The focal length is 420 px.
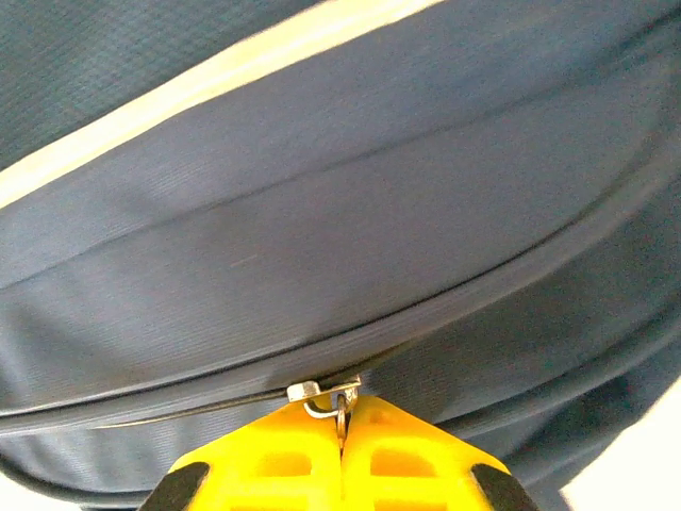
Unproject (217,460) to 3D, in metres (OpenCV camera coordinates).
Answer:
(-0.019, 0.031, 0.064)

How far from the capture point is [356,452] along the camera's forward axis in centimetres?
6.7

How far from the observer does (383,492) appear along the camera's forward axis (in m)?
0.058

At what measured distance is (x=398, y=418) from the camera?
0.257ft

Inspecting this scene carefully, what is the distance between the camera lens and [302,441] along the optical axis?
71mm

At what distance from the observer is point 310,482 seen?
5.9 centimetres

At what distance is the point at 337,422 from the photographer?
0.078 meters

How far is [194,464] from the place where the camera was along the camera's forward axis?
6.3 centimetres

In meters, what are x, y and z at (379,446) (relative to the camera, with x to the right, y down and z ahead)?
(0.007, 0.031, 0.070)

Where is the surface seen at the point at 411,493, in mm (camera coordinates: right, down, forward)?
(10, 33, 58)

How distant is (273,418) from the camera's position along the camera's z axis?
7.9 cm

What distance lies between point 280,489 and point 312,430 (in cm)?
1.6

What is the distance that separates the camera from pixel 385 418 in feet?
0.259
